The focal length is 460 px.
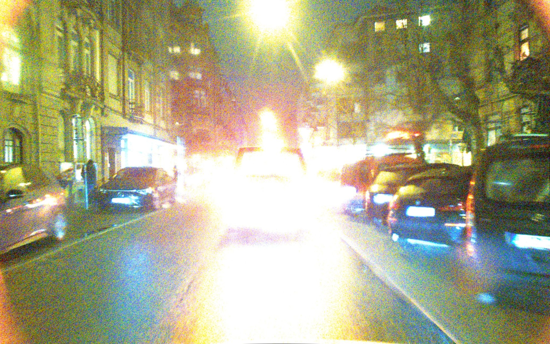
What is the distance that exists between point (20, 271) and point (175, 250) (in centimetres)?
252

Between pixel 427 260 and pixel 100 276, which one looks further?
pixel 427 260

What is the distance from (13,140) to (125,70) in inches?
450

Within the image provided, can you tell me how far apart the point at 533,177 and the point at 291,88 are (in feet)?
71.4

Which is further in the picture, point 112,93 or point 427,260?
point 112,93

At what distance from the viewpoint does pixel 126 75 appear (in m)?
25.9

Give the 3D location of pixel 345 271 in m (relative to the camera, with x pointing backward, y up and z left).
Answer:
(-7.11, -1.49, -1.01)

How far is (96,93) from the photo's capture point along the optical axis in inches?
865

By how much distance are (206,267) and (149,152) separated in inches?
966

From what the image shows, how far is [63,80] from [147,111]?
12.3 meters

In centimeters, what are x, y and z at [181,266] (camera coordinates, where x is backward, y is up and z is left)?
(-736, -147, 156)

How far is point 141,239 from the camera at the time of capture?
982 cm

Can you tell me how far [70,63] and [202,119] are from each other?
42.3m

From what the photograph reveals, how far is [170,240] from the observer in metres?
9.90

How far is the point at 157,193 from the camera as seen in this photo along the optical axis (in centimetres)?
1610

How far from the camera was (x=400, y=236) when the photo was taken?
317 inches

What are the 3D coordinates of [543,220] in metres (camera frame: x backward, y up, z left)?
(-4.62, -0.49, -2.64)

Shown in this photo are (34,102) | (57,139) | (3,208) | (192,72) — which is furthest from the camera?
(192,72)

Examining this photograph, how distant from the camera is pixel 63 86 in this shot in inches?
728

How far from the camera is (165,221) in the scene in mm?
13425

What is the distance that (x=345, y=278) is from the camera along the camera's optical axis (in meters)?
6.69

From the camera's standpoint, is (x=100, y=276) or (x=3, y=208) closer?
(x=100, y=276)

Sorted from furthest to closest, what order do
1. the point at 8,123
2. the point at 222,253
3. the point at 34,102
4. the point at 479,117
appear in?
the point at 479,117 → the point at 34,102 → the point at 8,123 → the point at 222,253
